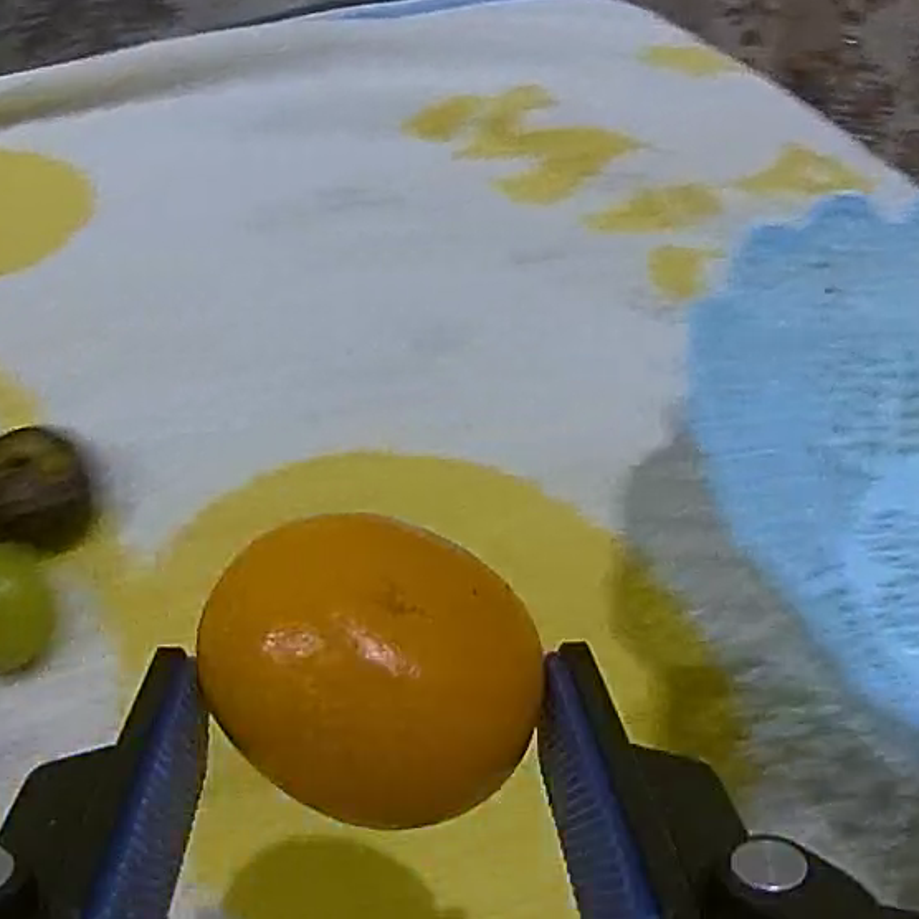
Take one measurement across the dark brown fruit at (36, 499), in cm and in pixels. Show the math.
Real size ≈ 3.5 cm
Endpoints: (12, 430), (54, 550)
Size in pixels = √((54 − 12)² + (550 − 430)²) = 127 px
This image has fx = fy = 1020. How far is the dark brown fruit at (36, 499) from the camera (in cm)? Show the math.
Distance from the camera = focal length × real size ÷ size in pixels = 1020 × 3.5 ÷ 127 = 28.1 cm
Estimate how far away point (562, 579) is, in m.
0.249
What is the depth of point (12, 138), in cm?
44.0
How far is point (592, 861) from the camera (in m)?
0.093
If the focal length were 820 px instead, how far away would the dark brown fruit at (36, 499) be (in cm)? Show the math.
Distance from the camera = focal length × real size ÷ size in pixels = 820 × 3.5 ÷ 127 = 22.6 cm
